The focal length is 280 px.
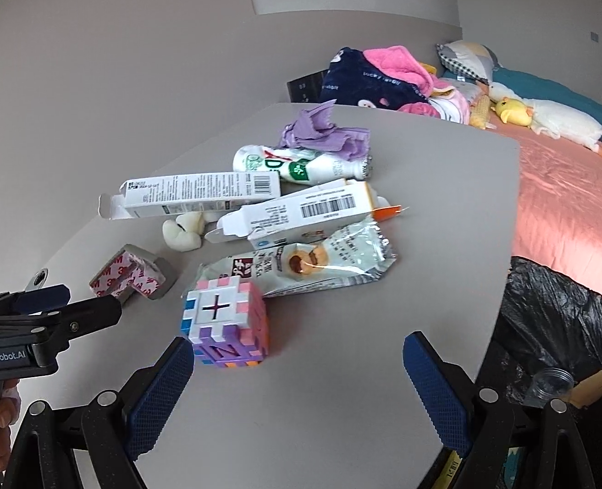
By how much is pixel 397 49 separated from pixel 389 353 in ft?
2.16

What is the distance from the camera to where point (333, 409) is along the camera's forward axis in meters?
0.13

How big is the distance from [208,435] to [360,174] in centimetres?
23.7

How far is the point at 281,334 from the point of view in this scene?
0.557 ft

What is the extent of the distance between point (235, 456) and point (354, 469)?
0.208ft

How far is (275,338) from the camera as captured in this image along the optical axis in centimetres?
16.9

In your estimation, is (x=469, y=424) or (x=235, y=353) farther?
(x=235, y=353)

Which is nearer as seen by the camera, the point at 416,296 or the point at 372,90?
the point at 416,296

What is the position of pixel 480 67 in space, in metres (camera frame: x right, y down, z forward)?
(1.102, -1.117, 1.222)

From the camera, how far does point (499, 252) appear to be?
181 millimetres

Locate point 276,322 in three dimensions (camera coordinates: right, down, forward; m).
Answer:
(-0.016, 0.050, 0.177)

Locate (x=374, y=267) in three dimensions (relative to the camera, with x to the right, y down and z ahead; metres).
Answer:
(0.047, 0.015, 0.177)

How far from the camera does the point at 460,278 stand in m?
0.17

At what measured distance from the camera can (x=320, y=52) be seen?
2.044ft

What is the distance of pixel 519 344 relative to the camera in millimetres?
295

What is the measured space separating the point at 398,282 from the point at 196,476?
0.18m

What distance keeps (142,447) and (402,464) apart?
0.12 metres

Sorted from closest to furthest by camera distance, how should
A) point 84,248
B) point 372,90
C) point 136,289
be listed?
1. point 136,289
2. point 84,248
3. point 372,90

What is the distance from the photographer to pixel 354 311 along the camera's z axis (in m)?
0.17

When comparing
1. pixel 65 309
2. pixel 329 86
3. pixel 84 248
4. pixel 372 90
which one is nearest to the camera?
pixel 65 309

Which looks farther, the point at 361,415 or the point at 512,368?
the point at 512,368

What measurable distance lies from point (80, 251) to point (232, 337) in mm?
322

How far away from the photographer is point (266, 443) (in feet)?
0.40
